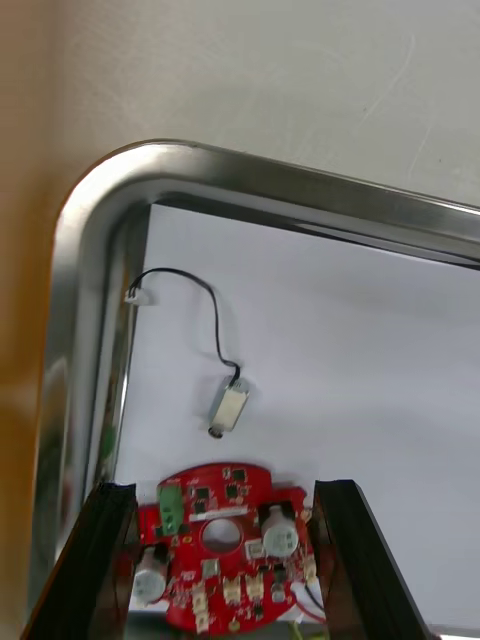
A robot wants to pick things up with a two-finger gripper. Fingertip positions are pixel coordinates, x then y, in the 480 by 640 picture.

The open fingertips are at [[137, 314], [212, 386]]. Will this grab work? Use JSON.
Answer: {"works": false, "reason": "finger_hits_object"}

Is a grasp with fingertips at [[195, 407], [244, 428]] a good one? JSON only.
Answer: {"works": true}

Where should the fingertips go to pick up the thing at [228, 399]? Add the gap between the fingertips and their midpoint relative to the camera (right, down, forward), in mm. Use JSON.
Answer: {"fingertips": [[192, 391], [260, 417]], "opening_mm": 33, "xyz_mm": [-2, 42, 176]}

